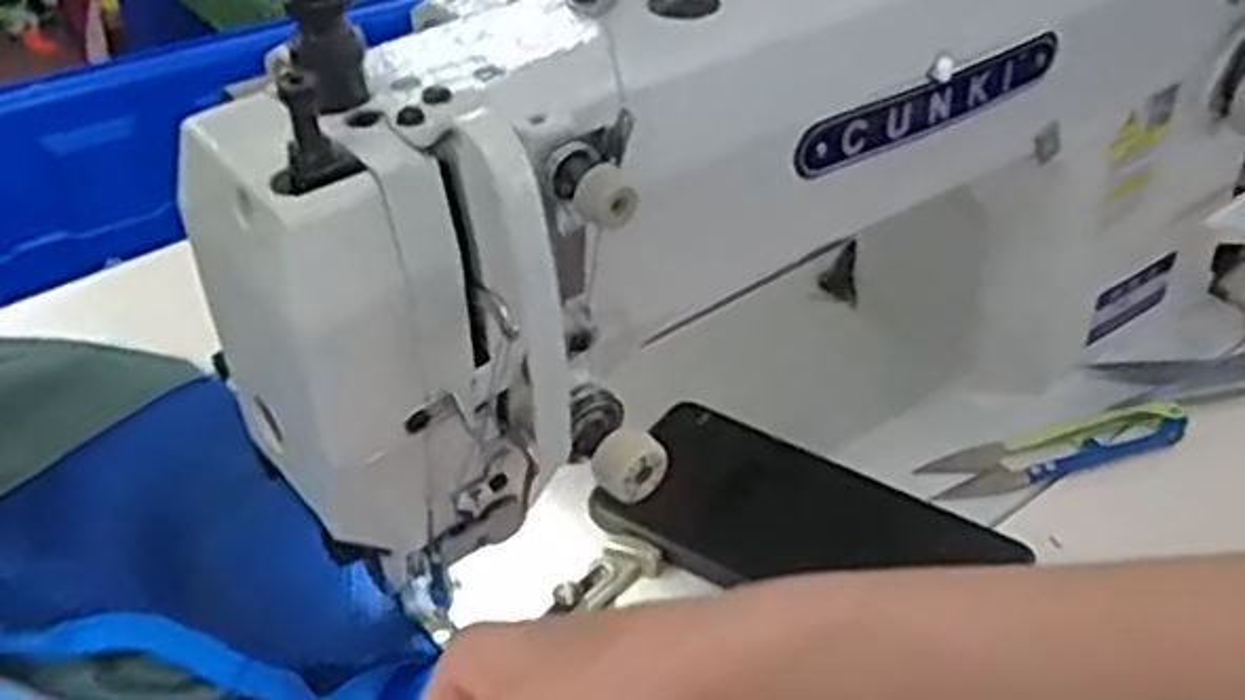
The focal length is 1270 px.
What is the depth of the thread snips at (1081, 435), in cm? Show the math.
Edges: (915, 473), (1179, 404)
Real size ~ 11.8 cm
Size in pixels = sqrt((1179 - 915)**2 + (473 - 404)**2) = 273 px
Distance = focal length * real size / size in pixels = 1270 * 11.8 / 273 = 54.9 cm
